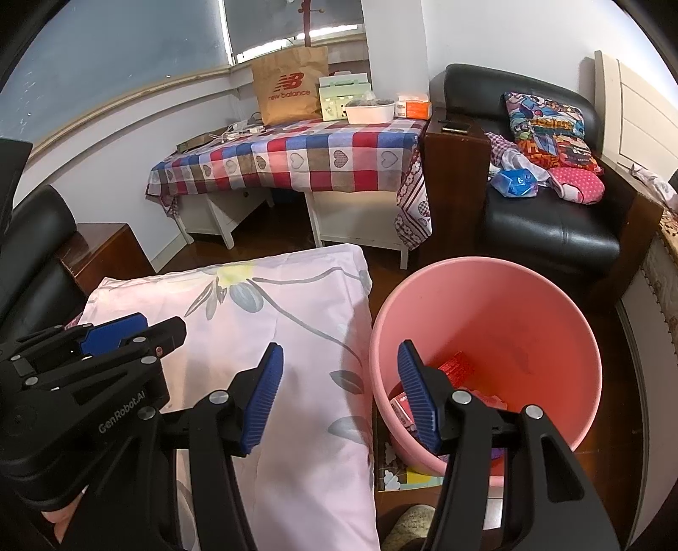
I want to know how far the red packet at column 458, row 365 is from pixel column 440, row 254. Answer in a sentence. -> The actual distance between the red packet at column 458, row 365 and pixel column 440, row 254 is close to 547 mm.
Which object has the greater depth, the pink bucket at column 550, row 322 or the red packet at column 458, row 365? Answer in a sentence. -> Comparing the red packet at column 458, row 365 and the pink bucket at column 550, row 322, the more distant object is the red packet.
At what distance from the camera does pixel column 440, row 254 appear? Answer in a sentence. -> The z-distance from the camera to pixel column 440, row 254 is 816 mm.
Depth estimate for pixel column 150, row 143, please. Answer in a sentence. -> Measured from the camera, pixel column 150, row 143 is 994 mm away.
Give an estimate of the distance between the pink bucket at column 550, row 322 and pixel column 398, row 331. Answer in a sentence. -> A straight line from the pink bucket at column 550, row 322 to pixel column 398, row 331 would be 182 mm long.
